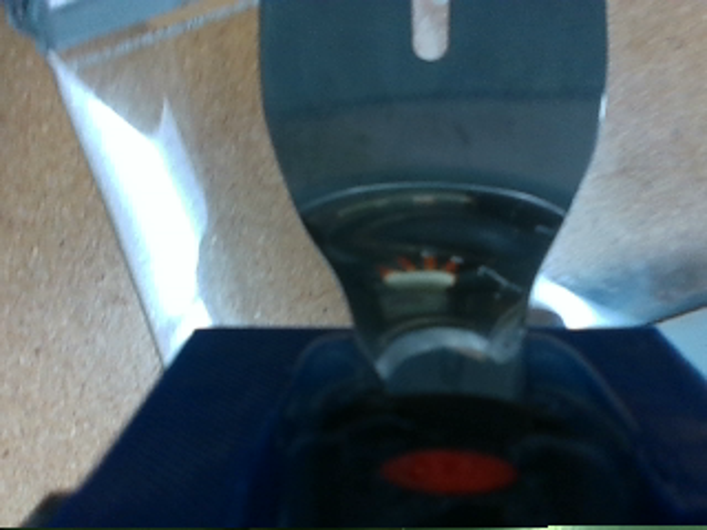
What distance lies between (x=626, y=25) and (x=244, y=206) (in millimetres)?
159

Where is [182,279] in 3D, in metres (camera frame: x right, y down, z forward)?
(-0.072, 0.006, 0.265)

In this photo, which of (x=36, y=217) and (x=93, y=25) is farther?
(x=36, y=217)

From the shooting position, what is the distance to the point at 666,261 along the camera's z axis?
26.0 cm

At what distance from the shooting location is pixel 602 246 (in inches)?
10.24

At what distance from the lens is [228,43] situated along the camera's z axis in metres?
0.258

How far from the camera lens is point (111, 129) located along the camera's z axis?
0.261 meters

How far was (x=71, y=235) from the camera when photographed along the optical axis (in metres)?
0.265

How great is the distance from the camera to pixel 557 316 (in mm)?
262

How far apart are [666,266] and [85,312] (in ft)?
0.741

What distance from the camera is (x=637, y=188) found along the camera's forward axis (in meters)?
0.258

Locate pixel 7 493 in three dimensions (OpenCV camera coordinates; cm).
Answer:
(-14.3, 9.2, 27.2)

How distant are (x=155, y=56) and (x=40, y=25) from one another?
0.068 metres

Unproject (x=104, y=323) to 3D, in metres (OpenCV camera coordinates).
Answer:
(-0.102, 0.024, 0.267)

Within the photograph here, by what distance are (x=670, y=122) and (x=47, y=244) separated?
0.798 feet

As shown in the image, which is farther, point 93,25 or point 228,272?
point 228,272

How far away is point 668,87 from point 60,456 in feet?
0.902

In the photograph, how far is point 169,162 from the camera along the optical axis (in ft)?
0.858

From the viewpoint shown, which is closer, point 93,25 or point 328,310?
point 93,25

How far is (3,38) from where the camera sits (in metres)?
0.261
